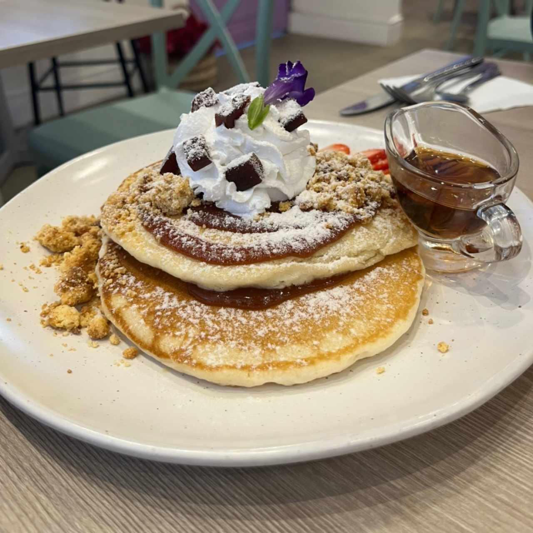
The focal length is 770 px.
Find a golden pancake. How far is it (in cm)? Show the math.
Pixel: (267, 330)
Edges: (108, 316), (411, 322)
Span in the image = sqrt((411 - 108)**2 + (322 - 316)**2) = 303 px
Physical span ~ 14.9 cm
Distance from the camera = focal length * physical span / span in the image = 770 * 14.9 / 303 = 37.9 cm
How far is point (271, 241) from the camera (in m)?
0.394
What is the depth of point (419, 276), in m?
0.403
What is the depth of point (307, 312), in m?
0.383
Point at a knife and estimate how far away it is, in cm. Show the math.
Pixel: (409, 87)
Edges: (341, 114), (481, 57)
Span in the image = sqrt((481 - 341)**2 + (114 - 57)**2) = 151 px
Physical span ~ 11.9 cm
Distance from the camera = focal length * physical span / span in the image = 770 * 11.9 / 151 = 60.7 cm
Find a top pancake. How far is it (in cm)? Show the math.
Pixel: (282, 240)
Edges: (112, 237), (414, 235)
Span in the image = sqrt((414 - 112)**2 + (237 - 235)**2) = 302 px
Physical span ~ 15.7 cm
Distance from the camera = focal length * physical span / span in the image = 770 * 15.7 / 302 = 40.0 cm
